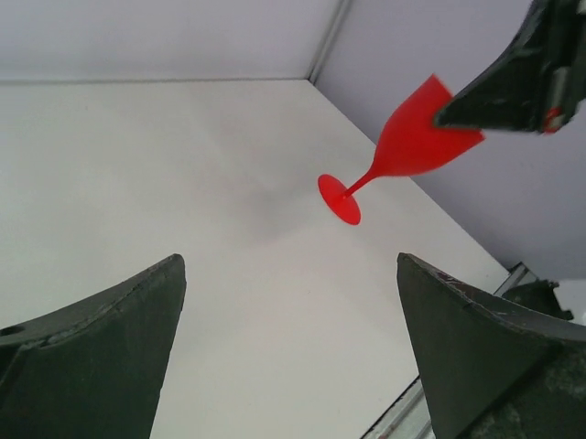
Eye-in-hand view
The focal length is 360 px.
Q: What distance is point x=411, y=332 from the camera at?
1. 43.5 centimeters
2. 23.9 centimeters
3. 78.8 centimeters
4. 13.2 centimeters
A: 4
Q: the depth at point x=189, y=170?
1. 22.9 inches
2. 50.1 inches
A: 1
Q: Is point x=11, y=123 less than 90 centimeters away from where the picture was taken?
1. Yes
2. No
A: 1
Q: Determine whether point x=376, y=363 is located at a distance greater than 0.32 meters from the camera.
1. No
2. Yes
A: 2
